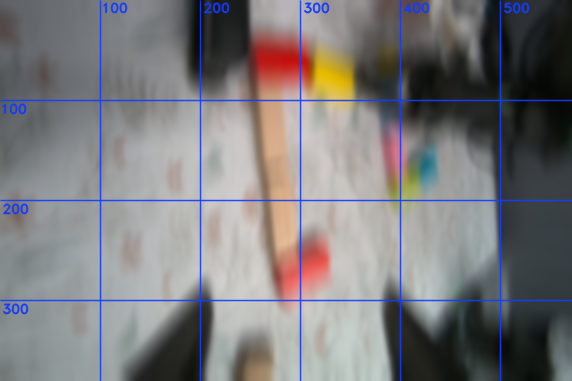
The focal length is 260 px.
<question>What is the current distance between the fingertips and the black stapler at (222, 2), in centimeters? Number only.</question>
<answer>17</answer>
